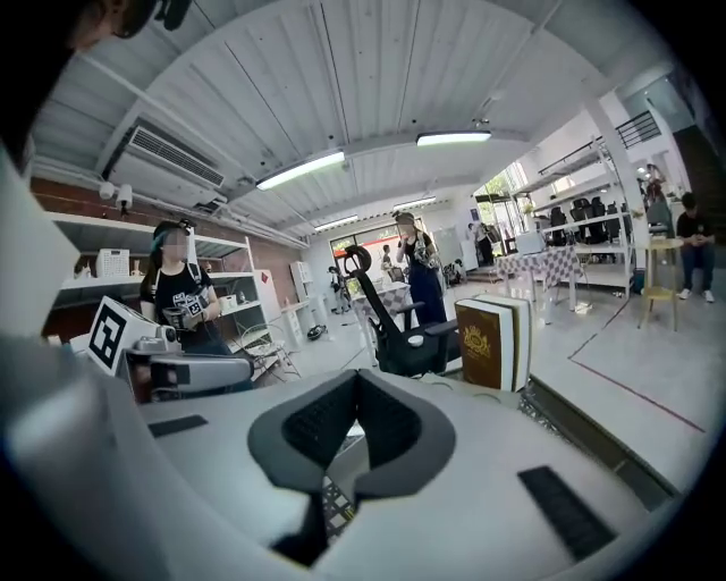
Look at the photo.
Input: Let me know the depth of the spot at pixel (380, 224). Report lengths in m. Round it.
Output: Around 4.5 m
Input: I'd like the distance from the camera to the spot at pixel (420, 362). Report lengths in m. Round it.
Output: Around 0.9 m
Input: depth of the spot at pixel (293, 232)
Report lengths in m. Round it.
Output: Around 4.5 m
